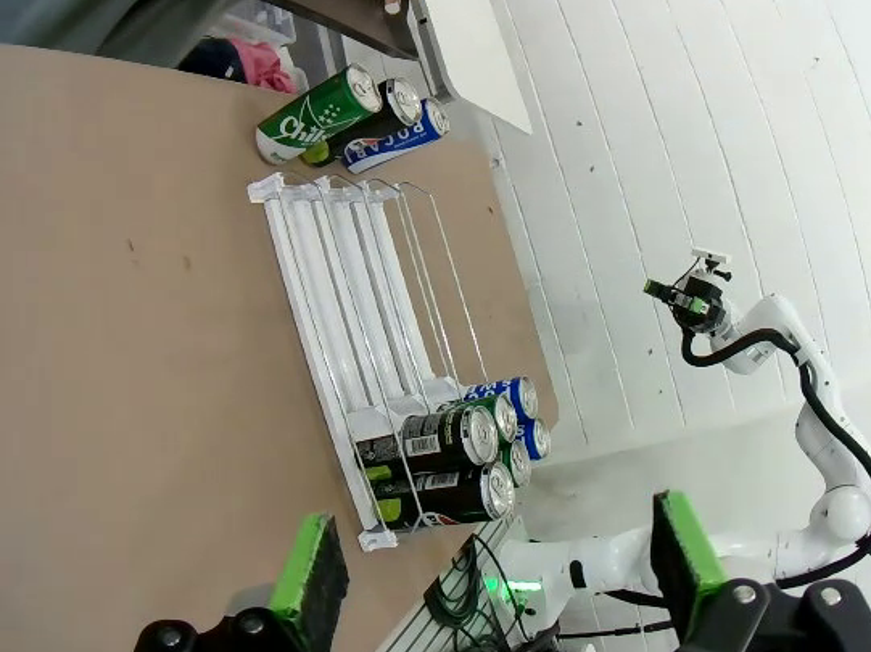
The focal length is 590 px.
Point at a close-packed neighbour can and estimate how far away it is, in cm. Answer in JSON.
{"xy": [456, 440], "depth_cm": 50.7}
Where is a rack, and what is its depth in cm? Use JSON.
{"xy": [345, 256], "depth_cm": 62.7}
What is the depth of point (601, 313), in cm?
211.0
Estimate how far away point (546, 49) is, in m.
1.959
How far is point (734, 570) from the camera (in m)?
0.909
